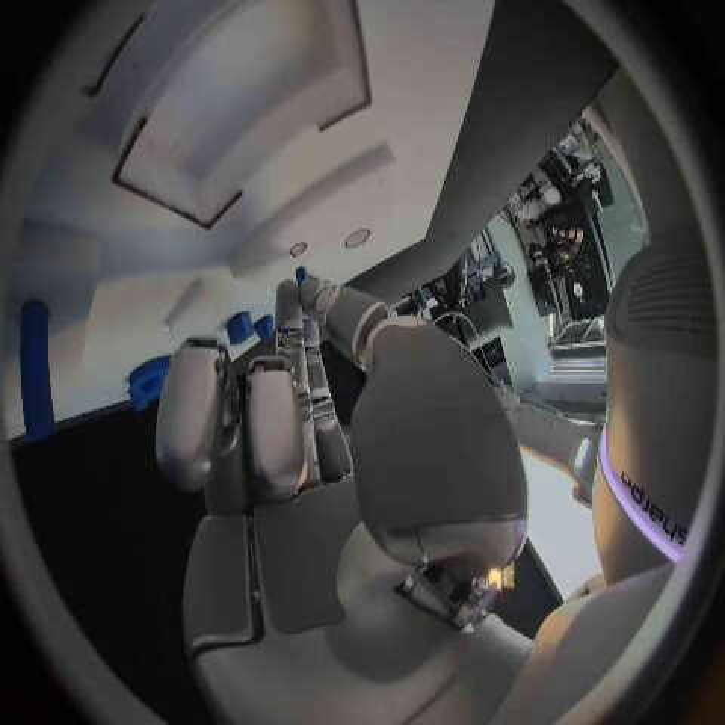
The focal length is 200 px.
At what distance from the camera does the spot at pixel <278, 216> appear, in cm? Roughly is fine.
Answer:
10 centimetres
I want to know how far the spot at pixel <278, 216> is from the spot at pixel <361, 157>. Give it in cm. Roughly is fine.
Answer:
5 centimetres
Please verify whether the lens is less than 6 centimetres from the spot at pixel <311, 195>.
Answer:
no
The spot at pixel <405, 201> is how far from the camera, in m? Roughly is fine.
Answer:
0.15 metres
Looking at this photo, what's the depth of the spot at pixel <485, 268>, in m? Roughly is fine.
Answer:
1.25 metres
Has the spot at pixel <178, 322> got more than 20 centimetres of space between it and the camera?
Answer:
no
